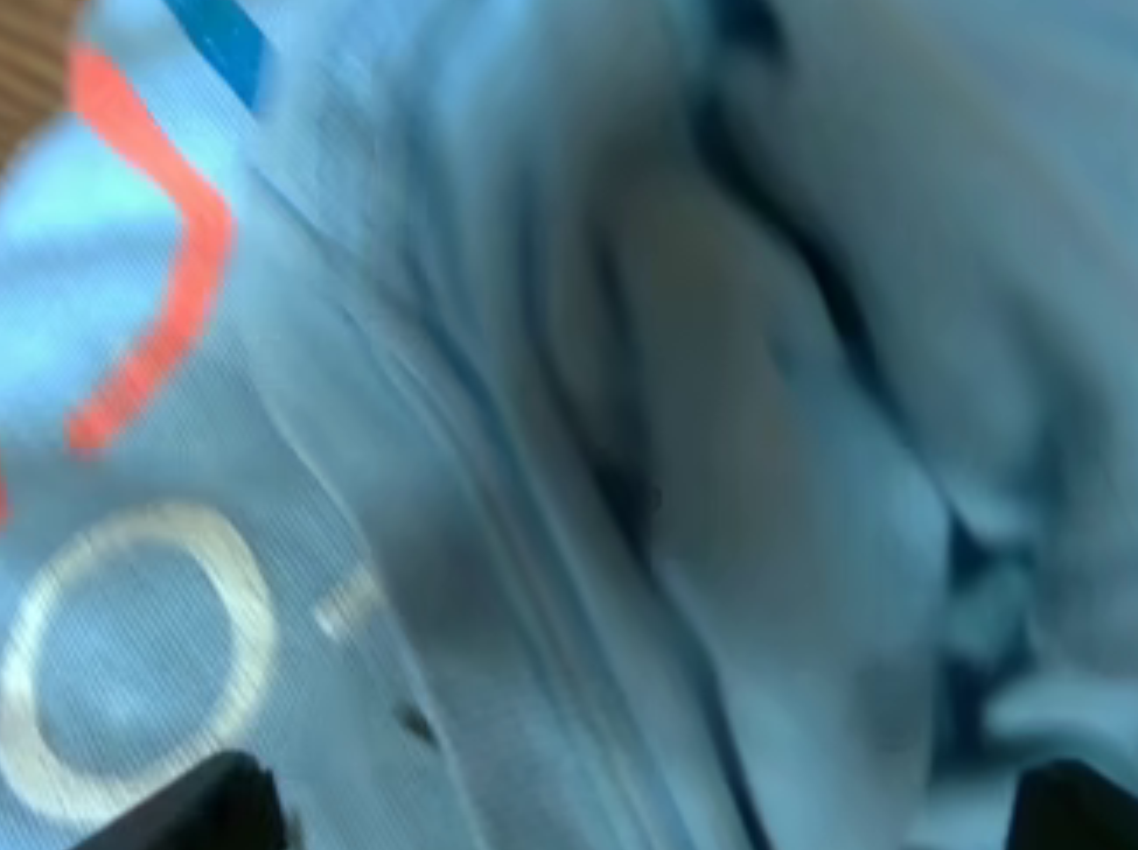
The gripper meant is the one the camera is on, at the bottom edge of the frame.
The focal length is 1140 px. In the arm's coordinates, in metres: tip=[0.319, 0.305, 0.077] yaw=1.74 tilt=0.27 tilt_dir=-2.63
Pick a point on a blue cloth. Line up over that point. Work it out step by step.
Blue cloth: pixel (663, 418)
Where the gripper would land: (652, 744)
Gap right in the image ≈ -0.001 m
Gap up in the image ≈ 0.029 m
Image right, in the arm's axes = (cos(yaw), sin(yaw)) = (cos(1.74), sin(1.74)) = (-0.168, 0.986)
Image up, in the arm's axes = (-sin(yaw), cos(yaw)) = (-0.986, -0.168)
Move = gap right × image right + gap up × image up = -0.001 × (-0.168, 0.986) + 0.029 × (-0.986, -0.168) = (-0.028, -0.006) m
New position = tip + move = (0.319, 0.305) + (-0.028, -0.006) = (0.291, 0.299) m
Distance to move = √((-0.028)² + (-0.006)²) = 0.029 m
Already lined up (within 0.02 m)? 0.029 ≥ 0.02, so no
